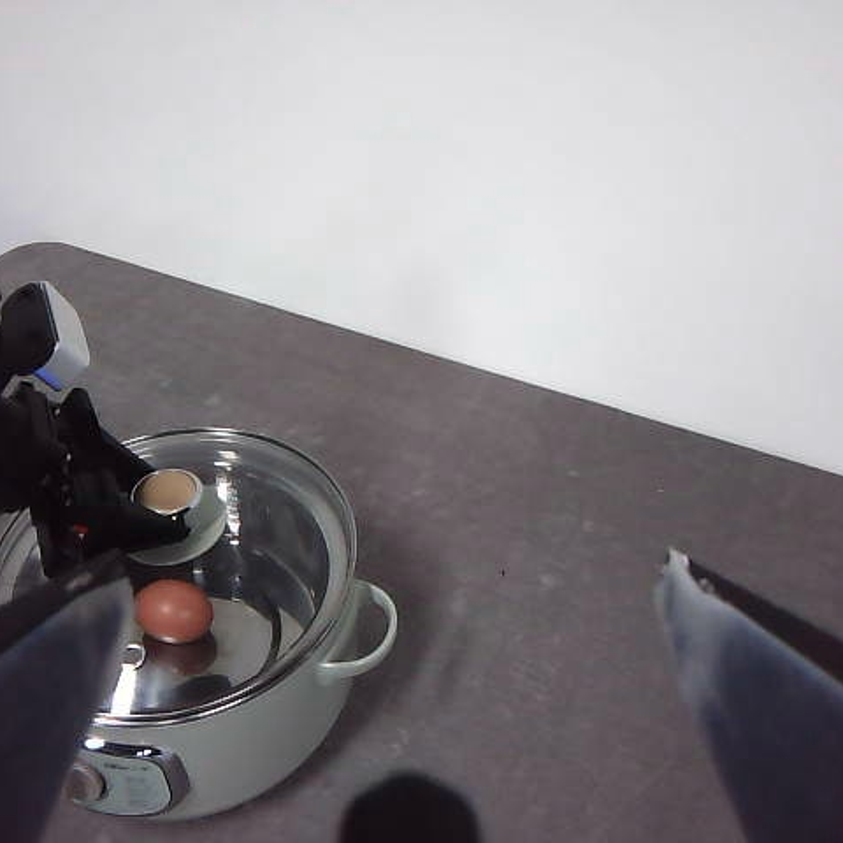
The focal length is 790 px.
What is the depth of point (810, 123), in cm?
66.9
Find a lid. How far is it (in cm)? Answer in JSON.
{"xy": [269, 518], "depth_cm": 60.6}
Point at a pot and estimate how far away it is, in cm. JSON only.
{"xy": [260, 738], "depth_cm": 48.2}
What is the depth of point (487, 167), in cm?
80.6
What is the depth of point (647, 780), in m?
0.574
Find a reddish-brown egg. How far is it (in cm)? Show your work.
Pixel: (174, 610)
Opposite edges: (174, 580), (174, 643)
Size in the image = 643 − 580 = 63 px
True size ≈ 4.3 cm
Distance = focal length × true size / size in the image = 790 × 4.3 / 63 = 53.9 cm
